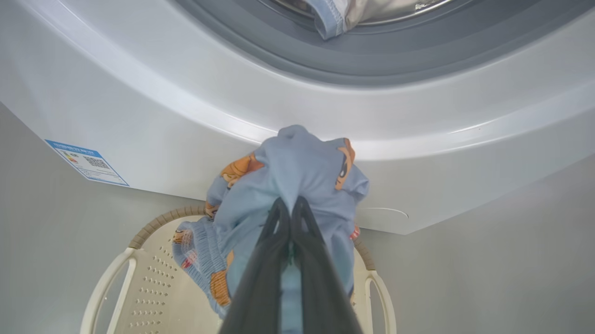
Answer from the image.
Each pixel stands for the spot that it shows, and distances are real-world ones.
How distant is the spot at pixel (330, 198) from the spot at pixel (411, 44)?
around 16.5 cm
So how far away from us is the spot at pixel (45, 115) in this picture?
around 21.8 cm
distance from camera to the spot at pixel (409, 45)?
around 18.8 cm
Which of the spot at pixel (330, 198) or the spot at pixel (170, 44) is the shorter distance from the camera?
the spot at pixel (330, 198)
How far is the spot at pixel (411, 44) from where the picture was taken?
around 18.8 cm
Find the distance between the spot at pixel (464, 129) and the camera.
around 21.1 cm
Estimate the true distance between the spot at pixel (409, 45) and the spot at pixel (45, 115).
around 35.7 cm
